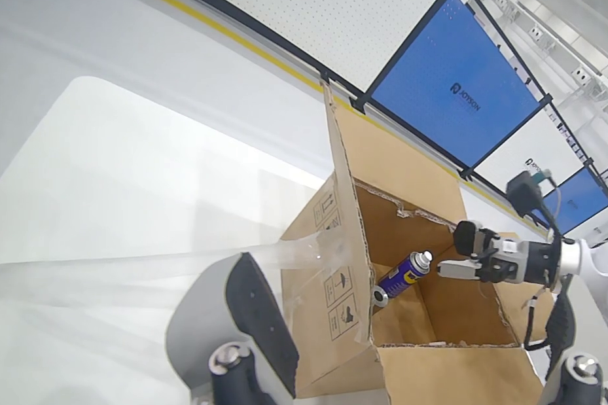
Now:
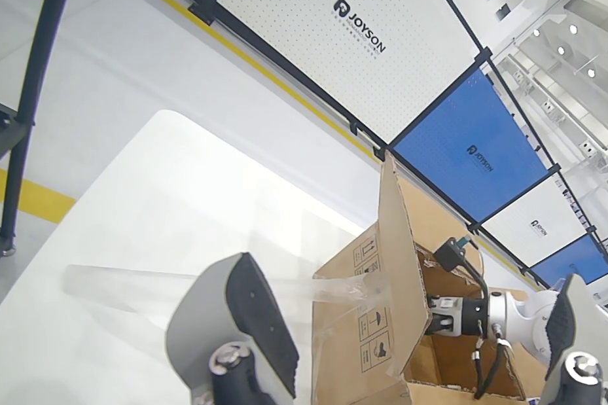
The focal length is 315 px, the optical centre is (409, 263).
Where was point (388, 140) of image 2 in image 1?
[364, 88]
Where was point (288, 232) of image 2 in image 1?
[244, 198]
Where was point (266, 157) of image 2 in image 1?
[233, 122]
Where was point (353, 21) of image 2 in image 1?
out of view
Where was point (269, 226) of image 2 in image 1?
[222, 194]
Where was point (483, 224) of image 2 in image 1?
[476, 169]
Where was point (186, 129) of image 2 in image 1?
[108, 95]
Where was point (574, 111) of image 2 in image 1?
[564, 35]
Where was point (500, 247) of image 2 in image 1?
[495, 191]
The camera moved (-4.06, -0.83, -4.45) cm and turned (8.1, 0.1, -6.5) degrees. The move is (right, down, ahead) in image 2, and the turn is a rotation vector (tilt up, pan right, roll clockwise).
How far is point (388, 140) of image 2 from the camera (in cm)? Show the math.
Match in image 1: (364, 88)
Lens distortion: small
Corrected for the turn = (364, 88) rotated by (-8.1, -0.1, 6.5) degrees = (383, 139)
Shift in x = 383 − 388 = -5 px, too small to triangulate
Estimated depth ≈ 271.0 cm
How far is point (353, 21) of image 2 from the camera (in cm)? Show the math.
Match in image 1: out of view, so can't triangulate
Estimated depth ≈ 202.1 cm
